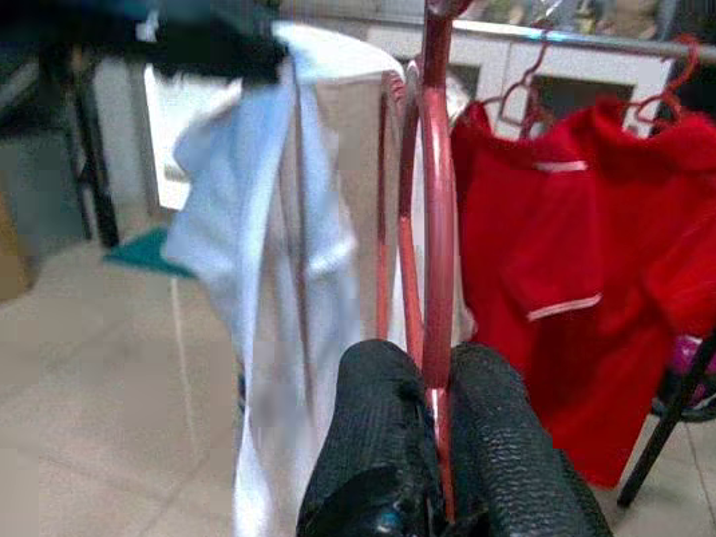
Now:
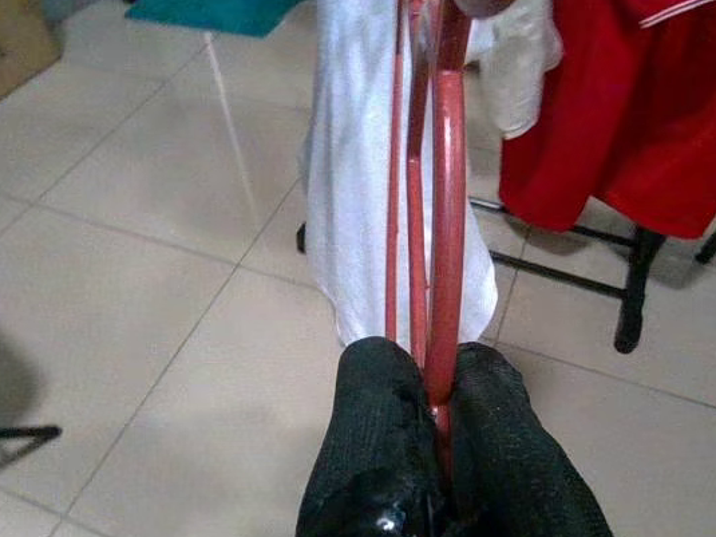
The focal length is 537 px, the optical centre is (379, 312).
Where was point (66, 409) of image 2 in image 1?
out of view
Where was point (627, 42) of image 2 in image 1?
[520, 329]
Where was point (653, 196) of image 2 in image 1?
[565, 448]
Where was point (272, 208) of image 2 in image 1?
[212, 442]
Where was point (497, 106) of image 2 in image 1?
hidden
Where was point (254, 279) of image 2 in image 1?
[184, 517]
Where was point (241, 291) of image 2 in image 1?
[168, 531]
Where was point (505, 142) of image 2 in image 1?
hidden
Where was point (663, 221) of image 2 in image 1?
[577, 471]
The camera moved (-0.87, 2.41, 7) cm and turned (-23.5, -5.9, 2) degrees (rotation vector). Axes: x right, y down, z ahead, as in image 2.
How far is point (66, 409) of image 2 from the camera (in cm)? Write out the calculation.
Same point in image 1: out of view, so can't triangulate
Estimated depth ~ 94.8 cm
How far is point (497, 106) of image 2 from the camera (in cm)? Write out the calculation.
Same point in image 1: hidden, so can't triangulate
Estimated depth ~ 76.7 cm
